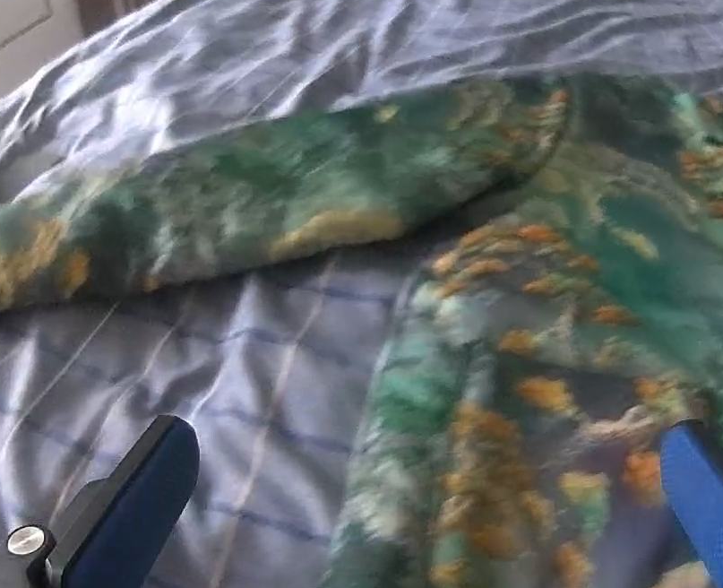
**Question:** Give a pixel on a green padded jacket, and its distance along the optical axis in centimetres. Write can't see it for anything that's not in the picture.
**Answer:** (x=700, y=389), 25.5 centimetres

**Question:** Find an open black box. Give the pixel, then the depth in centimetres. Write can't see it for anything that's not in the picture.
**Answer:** can't see it

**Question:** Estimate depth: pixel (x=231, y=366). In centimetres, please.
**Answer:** 31.6 centimetres.

